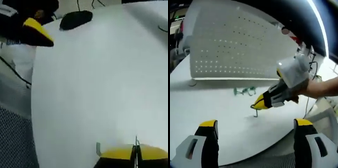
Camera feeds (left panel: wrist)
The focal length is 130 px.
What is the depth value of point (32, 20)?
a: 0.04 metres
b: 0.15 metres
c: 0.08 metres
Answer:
b
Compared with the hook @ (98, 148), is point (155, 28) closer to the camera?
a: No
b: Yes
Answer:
a
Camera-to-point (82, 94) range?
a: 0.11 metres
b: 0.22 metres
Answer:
b
